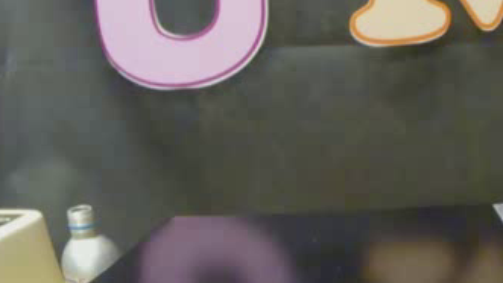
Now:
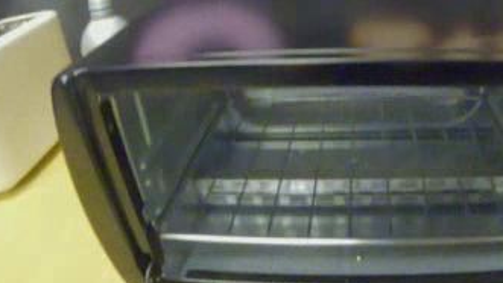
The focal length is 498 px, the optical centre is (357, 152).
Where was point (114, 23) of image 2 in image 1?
[98, 245]
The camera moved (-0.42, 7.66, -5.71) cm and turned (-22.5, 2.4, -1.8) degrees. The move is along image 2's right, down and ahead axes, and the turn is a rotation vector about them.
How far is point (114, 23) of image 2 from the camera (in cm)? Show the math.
In image 1: (98, 245)
Lens distortion: too large to triangulate
Depth ≈ 44.2 cm
